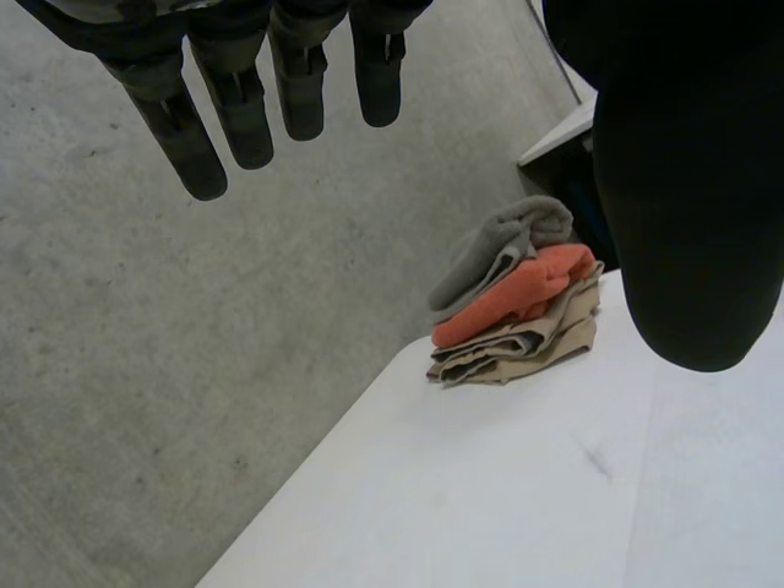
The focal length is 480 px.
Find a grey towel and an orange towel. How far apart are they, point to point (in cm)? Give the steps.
Grey towel: pixel (537, 221), depth ≈ 64.2 cm
Orange towel: pixel (521, 294), depth ≈ 58.6 cm
Difference in the image plane ≈ 10.5 cm
Depth difference = 64.2 − 58.6 = 5.6 cm
Straight-line distance = √(difference in the image plane² + depth difference²) = √(10.5² + 5.6²) = 11.9 cm
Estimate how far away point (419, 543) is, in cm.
43.9
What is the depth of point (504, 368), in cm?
62.1
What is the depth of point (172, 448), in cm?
65.0
